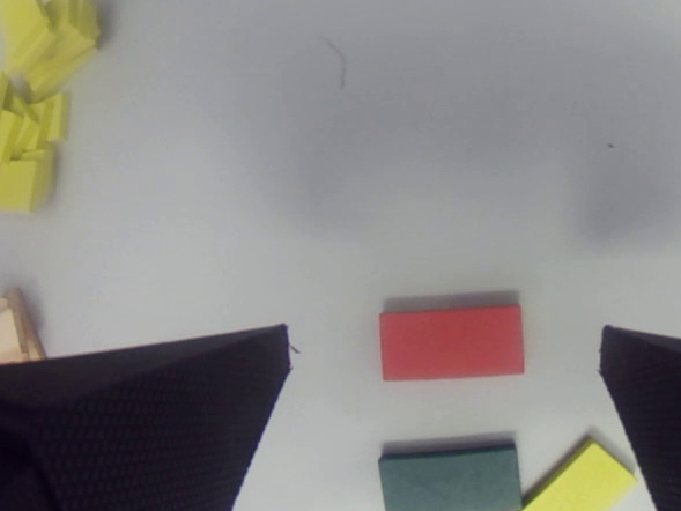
Let me know the depth of the spot at column 221, row 269. I need it in cm. Approximately 17.8 centimeters.
how far between the green brick near column 451, row 480 and the yellow brick near column 564, row 502
I need it in cm. Approximately 3.5 centimeters.
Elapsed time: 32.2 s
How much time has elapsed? 32.2 seconds
distance camera the yellow brick near column 564, row 502
I need it in cm. Approximately 13.7 centimeters.
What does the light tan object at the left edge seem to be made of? It seems to be made of wood.
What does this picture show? Colored blocks and some other pieces lie on a pale surface, seen from above between two dark, textured gripper fingers.
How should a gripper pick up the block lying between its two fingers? Center the fingers on either end of the block and close them gently until it is held firmly.
